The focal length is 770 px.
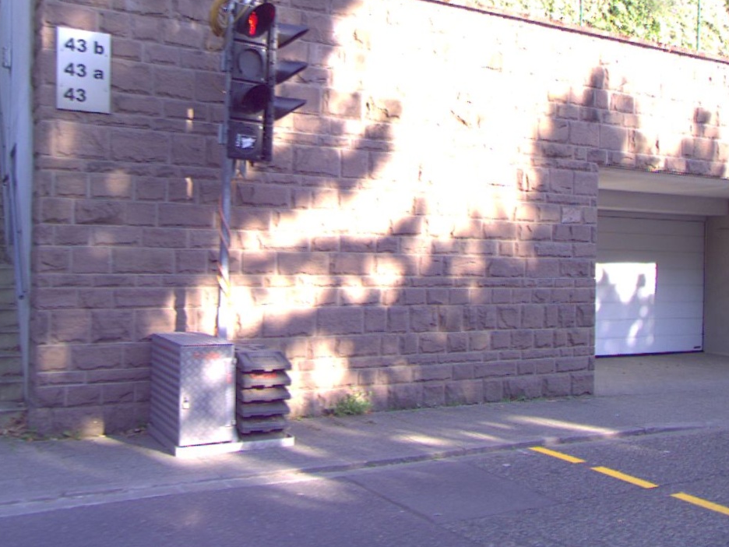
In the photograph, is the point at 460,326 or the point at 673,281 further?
the point at 673,281

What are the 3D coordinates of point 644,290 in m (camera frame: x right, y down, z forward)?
(4.52, 0.26, 12.82)

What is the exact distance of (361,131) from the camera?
7129mm

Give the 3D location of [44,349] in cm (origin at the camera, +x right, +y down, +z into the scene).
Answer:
(-244, 56, 570)

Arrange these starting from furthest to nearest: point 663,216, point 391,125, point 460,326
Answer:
point 663,216 > point 460,326 > point 391,125

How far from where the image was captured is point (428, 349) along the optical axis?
7.64 metres

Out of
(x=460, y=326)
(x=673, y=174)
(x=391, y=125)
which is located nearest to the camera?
(x=391, y=125)

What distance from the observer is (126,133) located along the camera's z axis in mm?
5990

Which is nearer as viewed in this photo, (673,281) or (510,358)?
(510,358)

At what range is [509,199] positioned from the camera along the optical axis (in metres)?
8.11

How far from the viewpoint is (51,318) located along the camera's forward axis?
18.8ft

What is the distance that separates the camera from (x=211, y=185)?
6.36 metres

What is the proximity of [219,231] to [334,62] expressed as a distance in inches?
81.0

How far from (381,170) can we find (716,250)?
817 cm

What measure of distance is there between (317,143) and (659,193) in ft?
24.3

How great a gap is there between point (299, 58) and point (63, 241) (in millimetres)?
2567

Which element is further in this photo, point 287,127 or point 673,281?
point 673,281

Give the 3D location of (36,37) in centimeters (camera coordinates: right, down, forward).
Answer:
(-249, -171, 560)

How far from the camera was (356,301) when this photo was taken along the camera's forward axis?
7142 millimetres

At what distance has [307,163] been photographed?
6805mm

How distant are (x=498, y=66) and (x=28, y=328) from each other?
5187 millimetres

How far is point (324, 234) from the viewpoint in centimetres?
693

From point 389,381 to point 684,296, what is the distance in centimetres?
788
